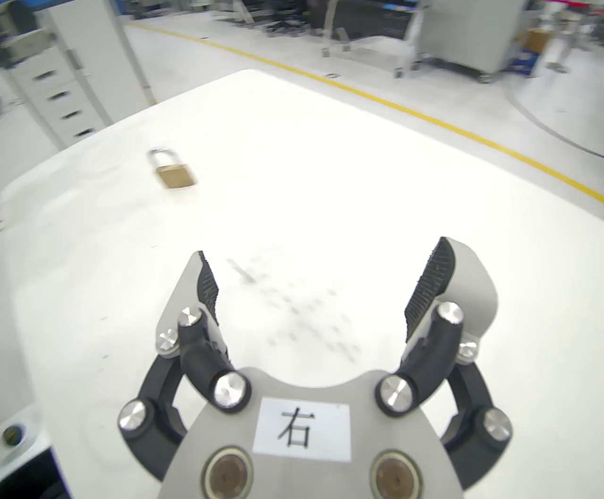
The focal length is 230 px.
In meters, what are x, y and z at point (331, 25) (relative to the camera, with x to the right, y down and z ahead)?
(0.303, -2.742, 2.731)

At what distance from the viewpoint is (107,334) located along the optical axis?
0.21 meters

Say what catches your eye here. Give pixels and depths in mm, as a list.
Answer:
- lock (172, 172): 308 mm
- tabletop (354, 156): 350 mm

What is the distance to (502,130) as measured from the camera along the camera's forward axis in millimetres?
1741

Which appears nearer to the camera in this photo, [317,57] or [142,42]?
[317,57]

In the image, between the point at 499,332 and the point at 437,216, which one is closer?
the point at 499,332

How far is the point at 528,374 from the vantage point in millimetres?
178

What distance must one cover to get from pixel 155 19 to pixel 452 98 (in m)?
6.22

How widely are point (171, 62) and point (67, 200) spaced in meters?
3.94

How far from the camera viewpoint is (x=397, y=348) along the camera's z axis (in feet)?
0.64

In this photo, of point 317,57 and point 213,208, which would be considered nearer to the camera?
point 213,208

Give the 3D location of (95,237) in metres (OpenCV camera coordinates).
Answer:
(-0.285, -0.003, 0.282)

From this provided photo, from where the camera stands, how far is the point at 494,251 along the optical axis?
0.25 m

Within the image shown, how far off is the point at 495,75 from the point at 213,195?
145.23 inches

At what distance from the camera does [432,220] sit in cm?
27.3

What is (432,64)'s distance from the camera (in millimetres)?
2598

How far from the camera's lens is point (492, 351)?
19.0cm

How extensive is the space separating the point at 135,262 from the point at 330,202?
0.827 ft
